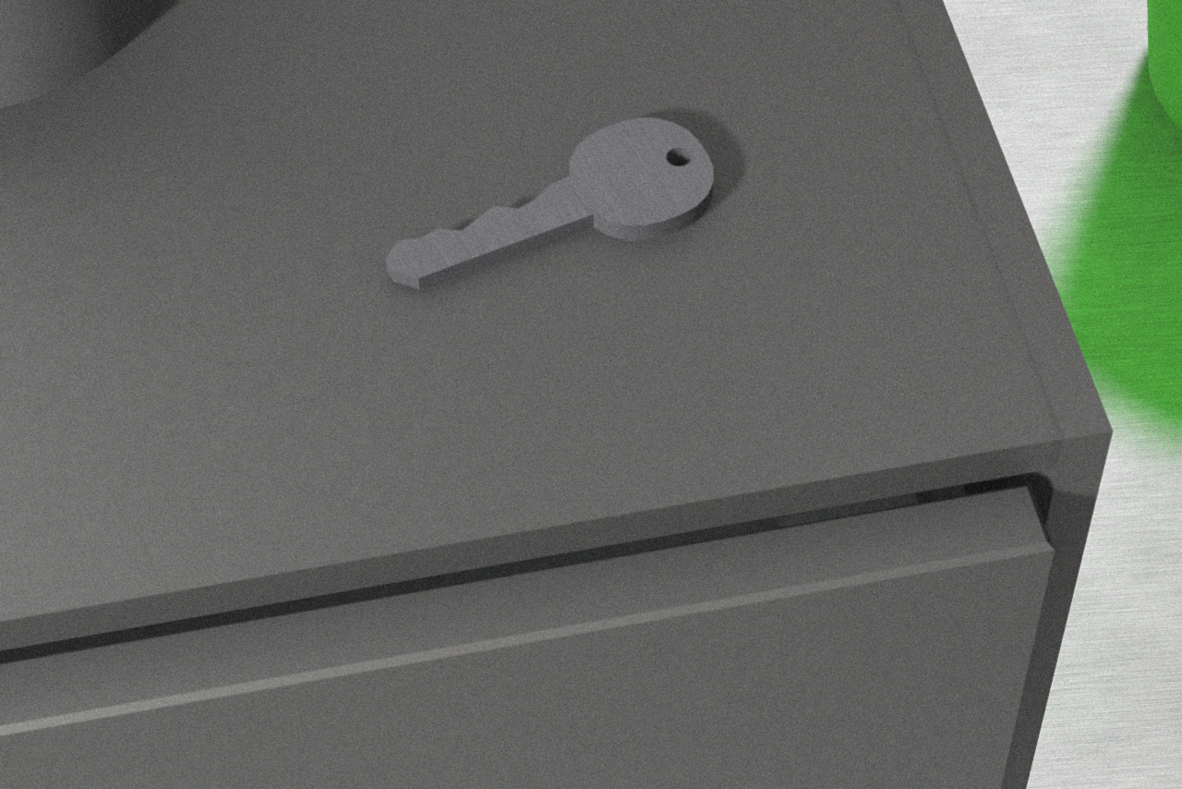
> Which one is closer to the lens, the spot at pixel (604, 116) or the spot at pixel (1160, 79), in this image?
The spot at pixel (604, 116).
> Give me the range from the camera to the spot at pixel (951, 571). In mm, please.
~369 millimetres.
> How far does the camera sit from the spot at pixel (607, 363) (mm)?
~379 millimetres.
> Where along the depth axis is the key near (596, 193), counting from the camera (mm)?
~395 millimetres.
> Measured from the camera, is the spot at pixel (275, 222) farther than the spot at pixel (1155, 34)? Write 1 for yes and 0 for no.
0
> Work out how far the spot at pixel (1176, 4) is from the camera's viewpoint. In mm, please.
~795 millimetres.
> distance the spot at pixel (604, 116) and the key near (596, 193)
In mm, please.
~20 millimetres.
